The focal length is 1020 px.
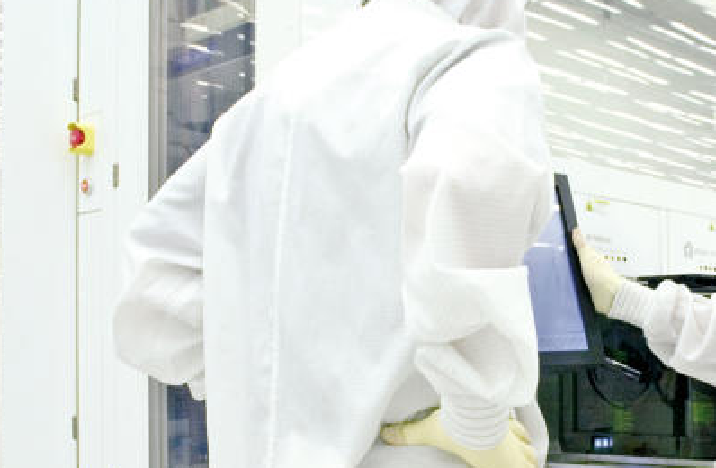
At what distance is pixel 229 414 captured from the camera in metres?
1.28

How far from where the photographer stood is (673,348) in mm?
1724

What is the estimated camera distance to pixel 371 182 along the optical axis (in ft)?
3.92

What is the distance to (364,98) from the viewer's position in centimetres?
122

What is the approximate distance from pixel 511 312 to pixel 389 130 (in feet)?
0.91

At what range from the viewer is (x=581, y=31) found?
117 inches

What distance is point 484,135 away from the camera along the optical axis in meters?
1.06

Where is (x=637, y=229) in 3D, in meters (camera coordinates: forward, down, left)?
(2.67, -0.02, -0.75)

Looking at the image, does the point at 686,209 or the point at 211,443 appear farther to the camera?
the point at 686,209

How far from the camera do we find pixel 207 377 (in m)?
1.31

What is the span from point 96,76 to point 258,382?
1.34 metres

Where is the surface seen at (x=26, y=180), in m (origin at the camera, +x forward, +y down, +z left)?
(2.40, -0.11, 0.70)

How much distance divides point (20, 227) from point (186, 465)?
630 mm

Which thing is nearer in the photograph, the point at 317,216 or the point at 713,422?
the point at 317,216

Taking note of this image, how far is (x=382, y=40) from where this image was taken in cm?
126

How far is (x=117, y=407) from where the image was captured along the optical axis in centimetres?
227

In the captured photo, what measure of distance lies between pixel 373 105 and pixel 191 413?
1203 millimetres

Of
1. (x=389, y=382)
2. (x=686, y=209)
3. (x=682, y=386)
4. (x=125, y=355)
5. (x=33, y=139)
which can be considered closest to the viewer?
(x=389, y=382)

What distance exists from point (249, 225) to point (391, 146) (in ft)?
0.75

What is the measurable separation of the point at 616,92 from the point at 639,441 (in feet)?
4.58

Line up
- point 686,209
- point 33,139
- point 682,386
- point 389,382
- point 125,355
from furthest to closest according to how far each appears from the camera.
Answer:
point 686,209 > point 33,139 > point 682,386 > point 125,355 > point 389,382

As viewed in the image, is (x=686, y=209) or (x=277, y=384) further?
(x=686, y=209)

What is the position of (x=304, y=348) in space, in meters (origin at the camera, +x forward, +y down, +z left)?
(1.20, 0.13, 0.06)
